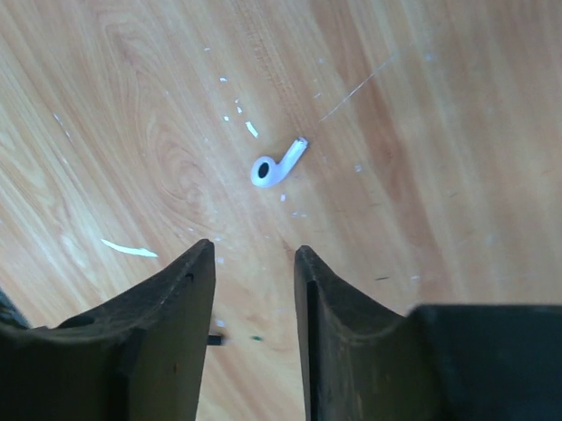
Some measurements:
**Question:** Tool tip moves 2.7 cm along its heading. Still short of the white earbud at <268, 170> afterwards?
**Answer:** Yes.

